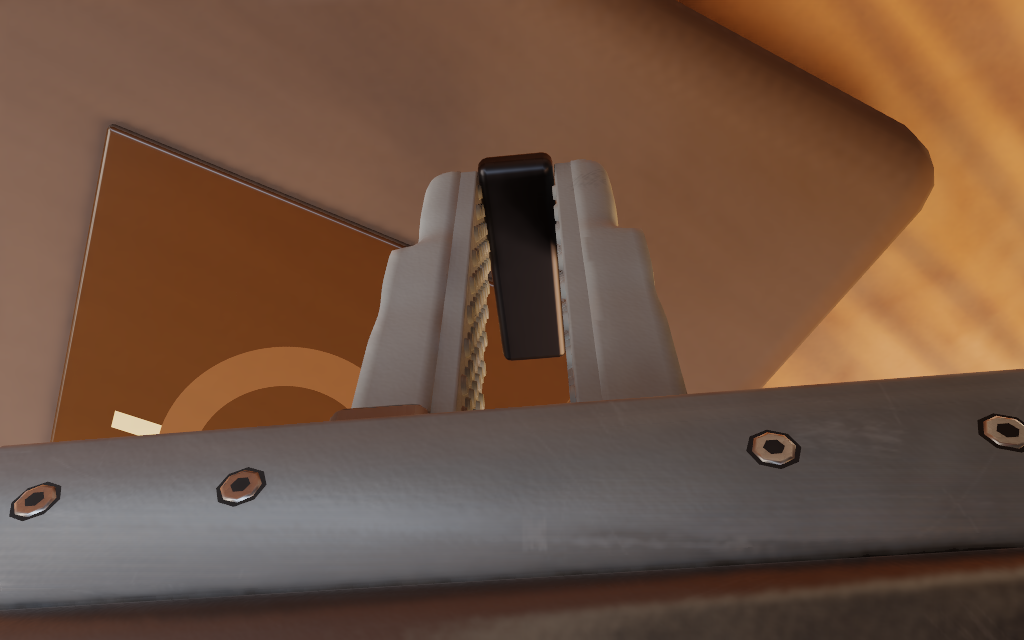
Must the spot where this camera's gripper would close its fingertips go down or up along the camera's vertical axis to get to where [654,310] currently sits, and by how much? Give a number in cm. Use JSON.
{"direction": "down", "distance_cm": 2.2}

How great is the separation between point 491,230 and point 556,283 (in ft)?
0.062

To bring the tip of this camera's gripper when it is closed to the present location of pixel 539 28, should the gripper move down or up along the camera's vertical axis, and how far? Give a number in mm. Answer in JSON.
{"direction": "up", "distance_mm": 42}

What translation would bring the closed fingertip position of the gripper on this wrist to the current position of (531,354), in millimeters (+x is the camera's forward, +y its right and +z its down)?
(16, 3, 31)

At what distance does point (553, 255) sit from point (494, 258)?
0.041 ft

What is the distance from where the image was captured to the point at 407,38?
0.175 m

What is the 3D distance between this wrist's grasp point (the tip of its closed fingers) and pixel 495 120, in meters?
0.035

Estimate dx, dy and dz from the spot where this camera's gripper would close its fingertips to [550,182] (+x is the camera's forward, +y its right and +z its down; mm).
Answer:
(-9, 6, -4)

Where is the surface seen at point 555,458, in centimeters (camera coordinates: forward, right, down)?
(7.3, 0.4, 1.3)

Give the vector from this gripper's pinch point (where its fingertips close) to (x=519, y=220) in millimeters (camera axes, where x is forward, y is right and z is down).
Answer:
(-5, 0, 3)

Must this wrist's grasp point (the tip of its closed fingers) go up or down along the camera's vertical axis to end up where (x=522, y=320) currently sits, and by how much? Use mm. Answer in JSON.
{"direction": "down", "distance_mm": 24}

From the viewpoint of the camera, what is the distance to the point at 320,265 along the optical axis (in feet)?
0.682

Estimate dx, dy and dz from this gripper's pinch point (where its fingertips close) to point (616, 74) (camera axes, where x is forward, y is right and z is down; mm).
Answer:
(18, 23, -34)

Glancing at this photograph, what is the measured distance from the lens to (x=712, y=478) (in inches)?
2.71

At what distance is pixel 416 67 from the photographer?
0.179m

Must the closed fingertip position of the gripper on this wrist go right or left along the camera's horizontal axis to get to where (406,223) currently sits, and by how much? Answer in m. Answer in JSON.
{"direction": "left", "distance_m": 0.030}

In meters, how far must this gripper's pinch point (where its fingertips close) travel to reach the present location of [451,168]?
0.039

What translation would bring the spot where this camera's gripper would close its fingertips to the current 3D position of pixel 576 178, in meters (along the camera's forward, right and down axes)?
(-0.015, 0.011, -0.004)

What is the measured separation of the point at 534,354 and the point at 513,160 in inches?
1.87

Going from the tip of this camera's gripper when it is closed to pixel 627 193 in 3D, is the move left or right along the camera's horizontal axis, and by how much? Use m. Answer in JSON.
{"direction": "right", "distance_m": 0.028}
